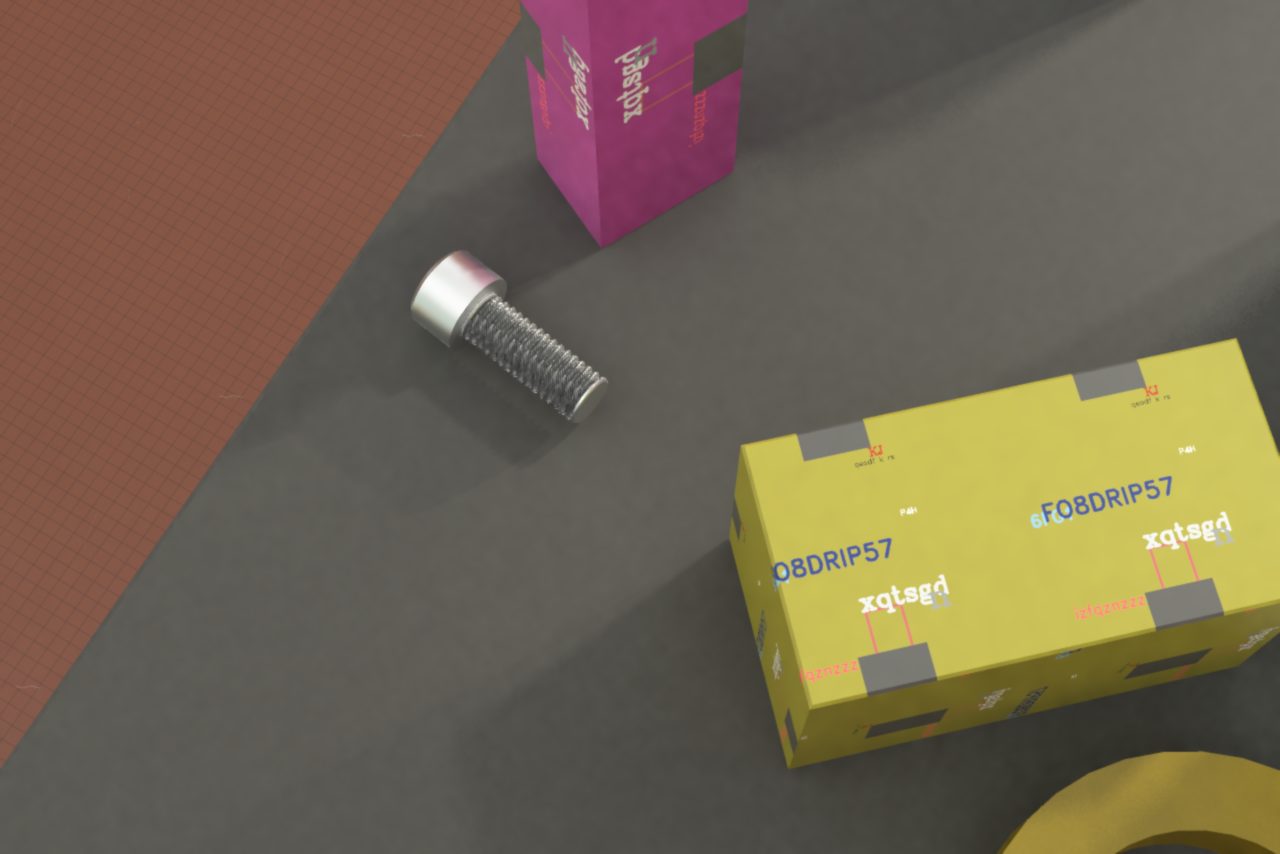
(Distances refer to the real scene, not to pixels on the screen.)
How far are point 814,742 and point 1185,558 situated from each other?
0.102m

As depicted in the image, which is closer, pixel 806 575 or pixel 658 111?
pixel 806 575

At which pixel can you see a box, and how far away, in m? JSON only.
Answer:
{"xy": [1010, 551], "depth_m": 0.452}

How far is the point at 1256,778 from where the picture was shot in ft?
1.590

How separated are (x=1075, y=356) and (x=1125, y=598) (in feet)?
0.396

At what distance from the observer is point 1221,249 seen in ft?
1.847

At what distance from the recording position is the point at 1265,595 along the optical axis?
0.448 meters

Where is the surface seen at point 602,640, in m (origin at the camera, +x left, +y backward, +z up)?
(0.010, -0.523, -0.058)

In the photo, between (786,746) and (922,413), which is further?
(786,746)

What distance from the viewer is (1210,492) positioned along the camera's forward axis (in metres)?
0.456

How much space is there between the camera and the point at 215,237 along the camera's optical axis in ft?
4.306

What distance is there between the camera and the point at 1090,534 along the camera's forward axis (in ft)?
1.486

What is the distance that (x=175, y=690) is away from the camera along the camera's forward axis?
51.9 cm

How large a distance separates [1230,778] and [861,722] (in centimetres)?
9.8

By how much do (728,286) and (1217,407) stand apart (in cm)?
15.3

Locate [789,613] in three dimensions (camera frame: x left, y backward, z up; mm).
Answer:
(-35, -447, -44)

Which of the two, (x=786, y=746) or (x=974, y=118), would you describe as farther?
(x=974, y=118)

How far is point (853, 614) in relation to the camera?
44.7 cm
